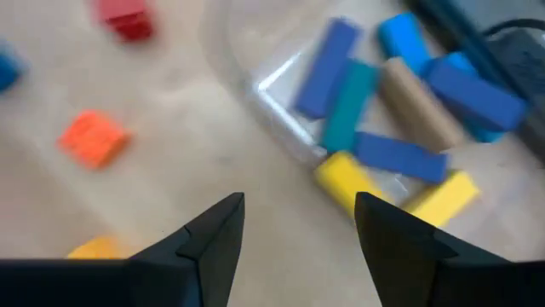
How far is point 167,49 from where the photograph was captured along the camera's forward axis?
217 mm

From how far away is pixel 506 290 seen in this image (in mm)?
44

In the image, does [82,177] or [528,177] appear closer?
[82,177]

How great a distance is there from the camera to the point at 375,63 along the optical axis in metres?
0.23

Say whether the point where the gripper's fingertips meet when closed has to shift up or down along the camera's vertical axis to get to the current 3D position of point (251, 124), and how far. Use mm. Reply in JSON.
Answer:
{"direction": "up", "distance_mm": 43}

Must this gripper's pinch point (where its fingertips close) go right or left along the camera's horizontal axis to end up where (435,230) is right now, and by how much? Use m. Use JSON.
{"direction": "right", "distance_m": 0.032}

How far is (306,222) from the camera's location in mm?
225

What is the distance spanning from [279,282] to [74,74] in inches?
9.07

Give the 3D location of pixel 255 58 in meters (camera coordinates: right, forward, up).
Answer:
(-0.015, 0.222, 0.078)

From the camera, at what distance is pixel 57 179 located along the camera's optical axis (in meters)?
0.21

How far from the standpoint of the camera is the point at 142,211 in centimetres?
21.6

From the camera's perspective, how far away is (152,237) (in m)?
0.22

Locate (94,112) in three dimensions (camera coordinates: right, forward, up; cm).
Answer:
(-12.8, 19.6, 3.0)

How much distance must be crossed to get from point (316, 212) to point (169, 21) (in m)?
0.19

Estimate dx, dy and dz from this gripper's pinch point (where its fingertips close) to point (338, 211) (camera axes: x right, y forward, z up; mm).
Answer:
(42, 118, -28)

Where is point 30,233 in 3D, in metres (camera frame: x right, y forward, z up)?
(-0.187, 0.210, -0.060)

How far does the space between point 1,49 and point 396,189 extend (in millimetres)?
328

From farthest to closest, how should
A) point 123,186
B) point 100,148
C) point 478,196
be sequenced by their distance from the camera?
point 478,196, point 123,186, point 100,148

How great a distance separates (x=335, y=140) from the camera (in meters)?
0.21

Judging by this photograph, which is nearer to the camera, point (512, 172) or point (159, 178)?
point (159, 178)

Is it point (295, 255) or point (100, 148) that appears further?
point (295, 255)

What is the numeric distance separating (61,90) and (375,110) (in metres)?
0.25

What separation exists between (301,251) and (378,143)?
105 millimetres

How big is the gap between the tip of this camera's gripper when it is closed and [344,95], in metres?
0.12

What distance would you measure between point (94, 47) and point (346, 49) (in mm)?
195

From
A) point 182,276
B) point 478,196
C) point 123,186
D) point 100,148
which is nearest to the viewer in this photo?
point 182,276

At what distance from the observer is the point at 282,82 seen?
22.3cm
